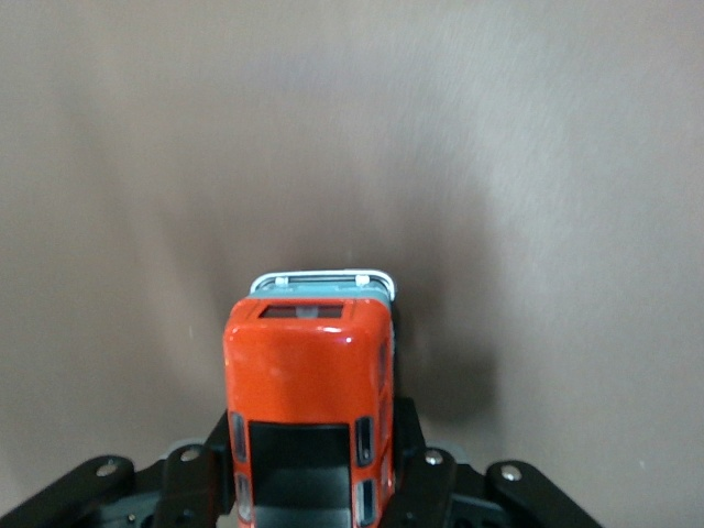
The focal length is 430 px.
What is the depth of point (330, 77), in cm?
14.9
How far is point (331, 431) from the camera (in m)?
0.107
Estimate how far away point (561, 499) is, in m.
0.097
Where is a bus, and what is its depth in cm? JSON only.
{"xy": [309, 338], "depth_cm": 10.6}
